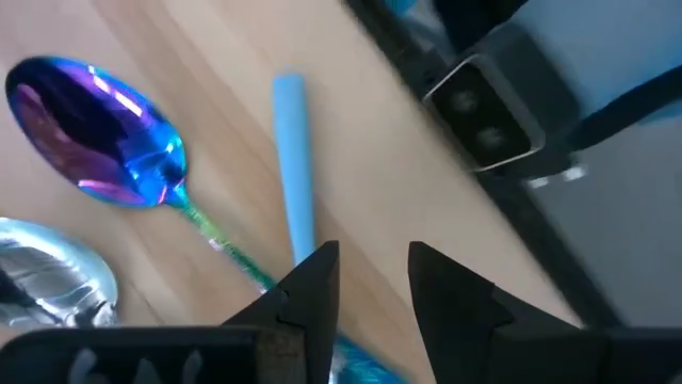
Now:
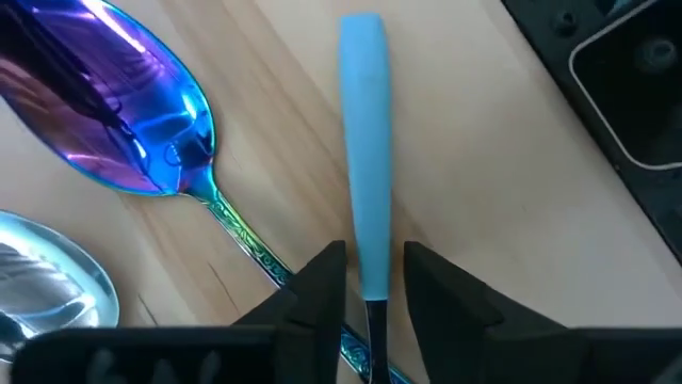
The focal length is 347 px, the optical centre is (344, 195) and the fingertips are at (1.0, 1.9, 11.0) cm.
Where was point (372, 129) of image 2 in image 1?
[298, 156]
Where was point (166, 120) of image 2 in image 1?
[151, 155]
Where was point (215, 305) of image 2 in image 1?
[191, 286]
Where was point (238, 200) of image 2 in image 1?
[204, 207]
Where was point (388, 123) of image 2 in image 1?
[310, 152]
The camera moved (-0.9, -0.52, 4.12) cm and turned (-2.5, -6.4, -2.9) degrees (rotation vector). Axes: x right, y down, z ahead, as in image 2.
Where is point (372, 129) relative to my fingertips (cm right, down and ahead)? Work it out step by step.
In image 1: (298, 156)
Lens distortion: small
Corrected for the turn = (298, 156) rotated by (2.5, 6.4, 2.9) degrees = (339, 140)
Disparity in x = 339 - 372 = -33 px
Pixels from centre = 339 - 344 = -5 px
Depth = (focal length * move right - pixels from centre * move ahead) / disparity = (347 * (-0.9) - (-5) * 4.12) / (-33) = (-312.3 - (-20.6)) / (-33) = -291.7 / (-33) = 8.8 cm
Right of the camera = (x - centre x) * depth / focal length = (372 - 344) * 8.8 / 347 = 0.7 cm
Down from the camera = (y - centre y) * depth / focal length = (129 - 195) * 8.8 / 347 = -1.7 cm
Offset = (right, down, depth) - fingertips = (0.7, -1.7, 8.8) - (1.0, 1.9, 11.0) = (-0.3, -3.6, -2.2) cm
Between the fingers? no
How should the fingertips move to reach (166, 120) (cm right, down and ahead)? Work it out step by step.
In image 1: (151, 155)
Lens distortion: small
Corrected for the turn = (151, 155) rotated by (2.5, 6.4, 2.9) degrees = (200, 134)
Disparity in x = 200 - 166 = 34 px
Pixels from centre = 200 - 344 = -144 px
Depth = (focal length * move right - pixels from centre * move ahead) / disparity = (347 * (-0.9) - (-144) * 4.12) / 34 = (-312.3 - (-593.28)) / 34 = 280.98 / 34 = 8.3 cm
Right of the camera = (x - centre x) * depth / focal length = (166 - 344) * 8.3 / 347 = -4.3 cm
Down from the camera = (y - centre y) * depth / focal length = (120 - 195) * 8.3 / 347 = -1.8 cm
Offset = (right, down, depth) - fingertips = (-4.3, -1.8, 8.3) - (1.0, 1.9, 11.0) = (-5.3, -3.7, -2.7) cm
Between the fingers? no
